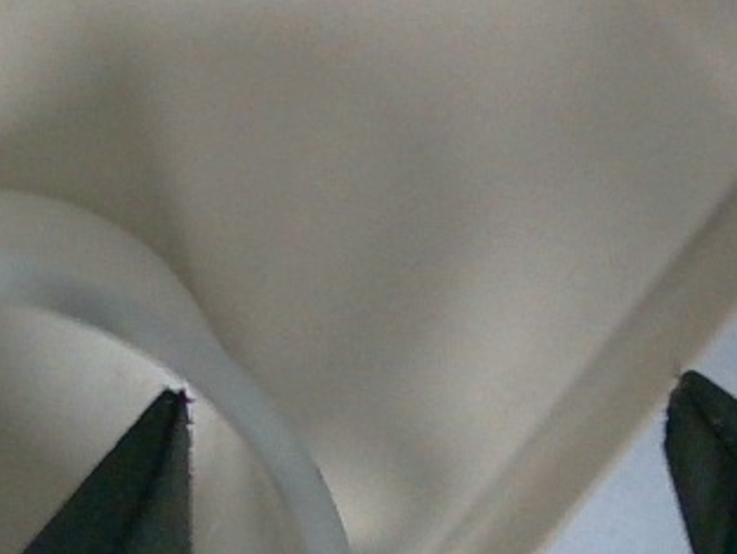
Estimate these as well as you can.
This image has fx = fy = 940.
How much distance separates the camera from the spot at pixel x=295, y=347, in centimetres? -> Maybe 18.5 cm.
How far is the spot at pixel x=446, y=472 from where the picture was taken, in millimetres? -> It's about 200 mm away.
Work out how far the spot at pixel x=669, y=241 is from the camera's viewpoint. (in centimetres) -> It's roughly 20.1 cm from the lens.
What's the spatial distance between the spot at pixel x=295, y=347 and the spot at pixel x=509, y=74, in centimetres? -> Roughly 6.8 cm.
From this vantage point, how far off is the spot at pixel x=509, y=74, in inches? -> It's about 7.2 in away.
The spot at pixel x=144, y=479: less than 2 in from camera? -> no
